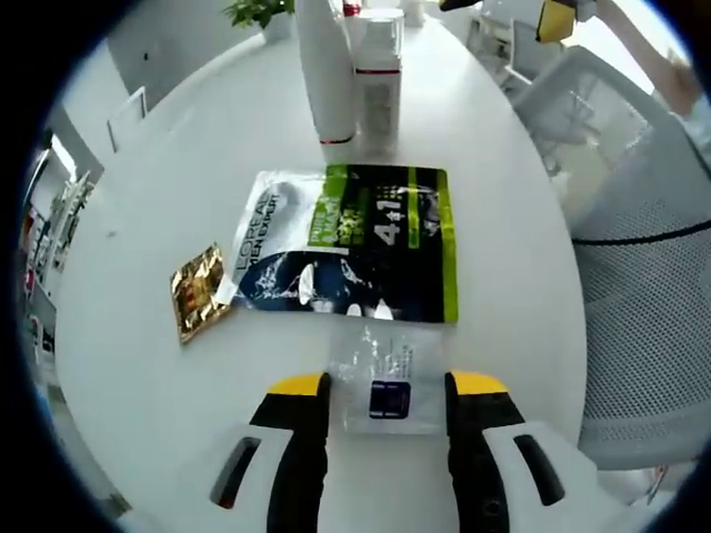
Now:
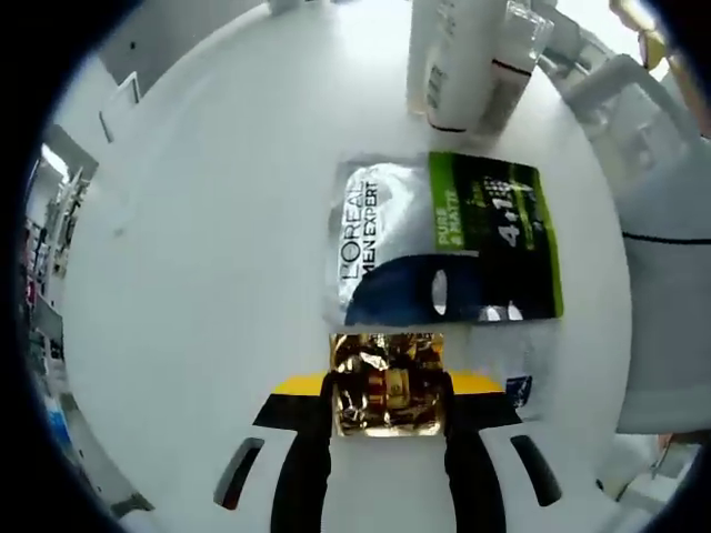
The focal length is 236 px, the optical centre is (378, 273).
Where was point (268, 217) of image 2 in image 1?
[201, 222]
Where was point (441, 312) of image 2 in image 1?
[303, 302]
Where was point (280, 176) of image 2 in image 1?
[217, 190]
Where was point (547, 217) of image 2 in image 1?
[447, 216]
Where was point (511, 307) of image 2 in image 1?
[381, 305]
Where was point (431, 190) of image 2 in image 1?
[318, 197]
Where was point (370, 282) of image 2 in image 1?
[252, 273]
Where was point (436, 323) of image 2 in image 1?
[299, 312]
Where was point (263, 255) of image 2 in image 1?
[193, 251]
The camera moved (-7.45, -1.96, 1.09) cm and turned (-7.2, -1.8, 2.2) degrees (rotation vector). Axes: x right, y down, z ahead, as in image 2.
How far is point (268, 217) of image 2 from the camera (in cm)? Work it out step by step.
Same point in image 1: (201, 222)
Lens distortion: too large to triangulate
Depth: about 14.7 cm
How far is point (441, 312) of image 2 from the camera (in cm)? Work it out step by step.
Same point in image 1: (303, 302)
Lens distortion: small
Corrected for the turn = (303, 302) rotated by (7.2, 1.8, -2.2) degrees = (312, 275)
Shift in x = 312 - 441 = -129 px
Pixels from centre = 312 - 378 = -66 px
Depth = (focal length * move right - pixels from centre * move ahead) / shift = (236 * (-7.45) - (-66) * 1.09) / (-129) = (-1758.2 - (-71.94)) / (-129) = -1686.26 / (-129) = 13.1 cm
